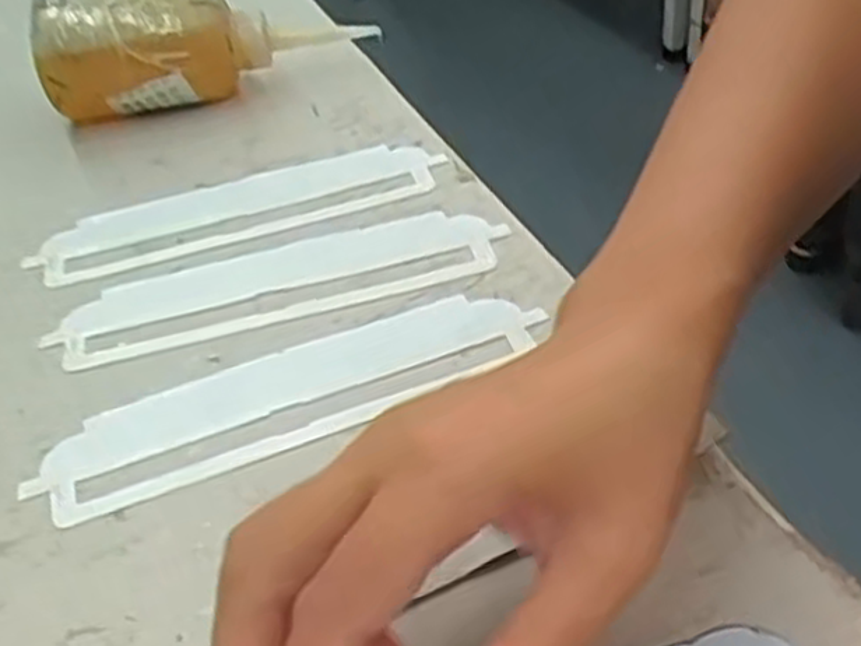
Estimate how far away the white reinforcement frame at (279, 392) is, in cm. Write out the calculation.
Endpoints: (17, 495), (542, 309)
True size ≈ 20.6 cm
Size in the image = √((542 - 17)² + (495 - 309)²) = 557 px
Focal length ≈ 1010 px
Distance from the camera = focal length × true size / size in the image = 1010 × 20.6 / 557 = 37.4 cm
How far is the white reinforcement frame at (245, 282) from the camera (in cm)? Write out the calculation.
Endpoints: (39, 340), (509, 230)
True size ≈ 20.6 cm
Size in the image = √((509 - 39)² + (340 - 230)²) = 483 px
Distance from the camera = focal length × true size / size in the image = 1010 × 20.6 / 483 = 43.1 cm
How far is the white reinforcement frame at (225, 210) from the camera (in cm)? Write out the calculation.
Endpoints: (22, 266), (447, 156)
True size ≈ 20.7 cm
Size in the image = √((447 - 22)² + (266 - 156)²) = 439 px
Distance from the camera = focal length × true size / size in the image = 1010 × 20.7 / 439 = 47.6 cm
